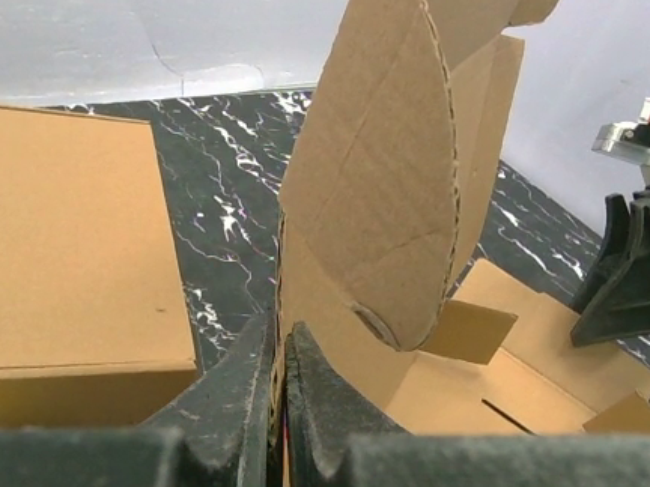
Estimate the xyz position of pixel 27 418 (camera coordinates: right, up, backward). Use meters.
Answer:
(-0.158, -0.093, -0.301)

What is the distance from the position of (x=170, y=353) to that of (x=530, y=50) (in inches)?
27.69

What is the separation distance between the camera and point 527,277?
62.1 centimetres

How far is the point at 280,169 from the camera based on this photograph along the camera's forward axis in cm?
62.3

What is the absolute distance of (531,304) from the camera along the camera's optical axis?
49.9 centimetres

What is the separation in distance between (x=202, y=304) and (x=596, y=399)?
318mm

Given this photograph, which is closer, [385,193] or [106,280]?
[385,193]

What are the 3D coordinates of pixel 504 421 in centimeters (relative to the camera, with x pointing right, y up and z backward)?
(13.1, -13.1, -43.7)

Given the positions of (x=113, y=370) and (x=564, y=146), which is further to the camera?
(x=564, y=146)

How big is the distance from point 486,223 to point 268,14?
0.36 meters

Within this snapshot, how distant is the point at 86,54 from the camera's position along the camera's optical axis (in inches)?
23.39

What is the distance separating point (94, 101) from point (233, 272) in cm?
27.4

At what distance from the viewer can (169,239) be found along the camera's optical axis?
0.39 m

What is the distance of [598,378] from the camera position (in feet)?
1.56

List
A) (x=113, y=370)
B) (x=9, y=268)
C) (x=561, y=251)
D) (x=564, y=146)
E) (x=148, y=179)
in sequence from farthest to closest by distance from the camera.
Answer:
(x=564, y=146) → (x=561, y=251) → (x=148, y=179) → (x=9, y=268) → (x=113, y=370)

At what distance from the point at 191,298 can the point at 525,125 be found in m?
0.59

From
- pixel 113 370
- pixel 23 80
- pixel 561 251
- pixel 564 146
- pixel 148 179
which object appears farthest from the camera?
pixel 564 146

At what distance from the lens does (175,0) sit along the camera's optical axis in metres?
0.63

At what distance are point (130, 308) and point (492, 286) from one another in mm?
306

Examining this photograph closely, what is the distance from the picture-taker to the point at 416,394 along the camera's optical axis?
0.43 metres

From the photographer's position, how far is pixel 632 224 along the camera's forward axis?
0.45 m

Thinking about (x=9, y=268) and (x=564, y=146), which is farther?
(x=564, y=146)

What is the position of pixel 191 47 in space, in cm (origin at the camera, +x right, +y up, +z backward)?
(-15.4, 22.6, -67.5)
